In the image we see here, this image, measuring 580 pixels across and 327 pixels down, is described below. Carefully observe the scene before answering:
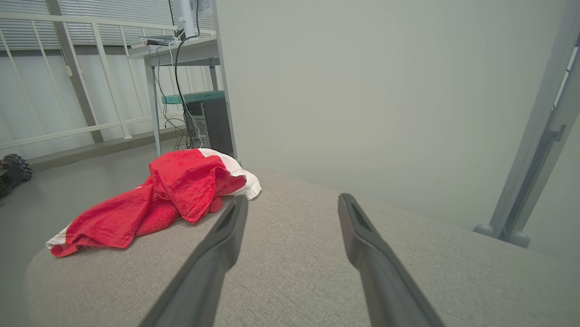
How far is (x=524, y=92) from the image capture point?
41.9 cm

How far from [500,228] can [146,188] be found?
0.775 m

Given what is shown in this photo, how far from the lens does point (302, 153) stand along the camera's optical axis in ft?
2.667

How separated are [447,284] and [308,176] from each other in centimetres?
61.8

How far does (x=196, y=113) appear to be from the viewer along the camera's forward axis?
1.583 m

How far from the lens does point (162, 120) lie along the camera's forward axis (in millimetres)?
2117

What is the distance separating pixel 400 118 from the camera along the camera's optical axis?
22.69 inches

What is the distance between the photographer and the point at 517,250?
28.9 centimetres

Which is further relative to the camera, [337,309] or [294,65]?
[294,65]

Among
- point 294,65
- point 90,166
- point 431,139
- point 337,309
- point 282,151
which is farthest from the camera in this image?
point 90,166

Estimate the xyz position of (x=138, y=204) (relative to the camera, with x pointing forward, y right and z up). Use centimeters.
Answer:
(34.9, -23.7, -3.6)

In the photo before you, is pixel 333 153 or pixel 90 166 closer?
pixel 333 153

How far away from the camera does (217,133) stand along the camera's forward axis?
1764mm

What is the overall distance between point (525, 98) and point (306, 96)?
0.526 meters

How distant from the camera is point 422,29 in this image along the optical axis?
19.09 inches

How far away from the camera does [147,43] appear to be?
120.5 centimetres

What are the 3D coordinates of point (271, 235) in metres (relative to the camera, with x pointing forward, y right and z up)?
(0.322, -0.025, -0.078)

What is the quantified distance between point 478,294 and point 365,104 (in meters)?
0.515

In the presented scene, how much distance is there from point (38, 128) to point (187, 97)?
1198 millimetres

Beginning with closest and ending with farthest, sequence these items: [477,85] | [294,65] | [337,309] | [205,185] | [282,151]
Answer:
[337,309]
[205,185]
[477,85]
[294,65]
[282,151]

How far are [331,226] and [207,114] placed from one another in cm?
152.4

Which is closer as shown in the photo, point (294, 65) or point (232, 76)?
point (294, 65)

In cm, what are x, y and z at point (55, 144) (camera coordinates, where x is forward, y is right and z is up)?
(164.3, -178.7, 28.3)
